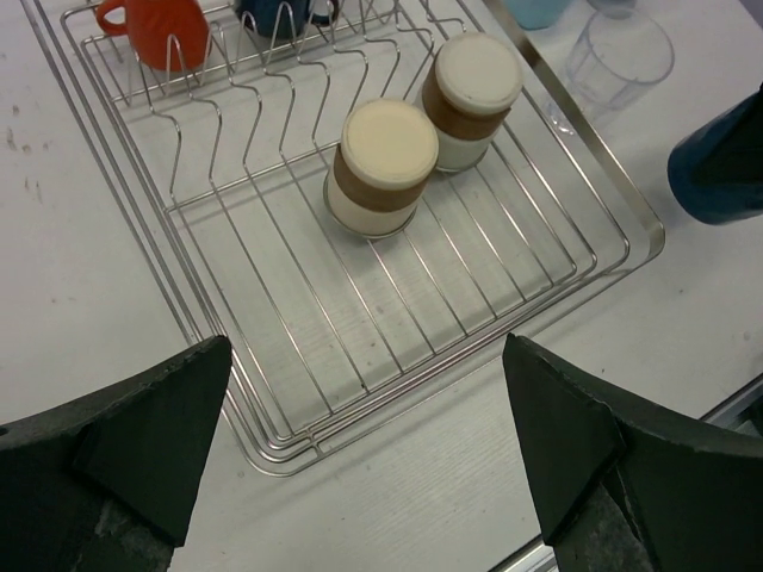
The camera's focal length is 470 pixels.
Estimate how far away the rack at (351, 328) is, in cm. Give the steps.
Actual size ~ 34.0 cm
Edges: (140, 248), (532, 46)
Apparent size = sqrt((532 - 140)**2 + (248 - 46)**2) = 441 px
Distance from the camera = focal length * actual size / apparent size = 470 * 34.0 / 441 = 36.2 cm
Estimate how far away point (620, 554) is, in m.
0.083
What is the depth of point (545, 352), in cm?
12.9
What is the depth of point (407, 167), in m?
0.296
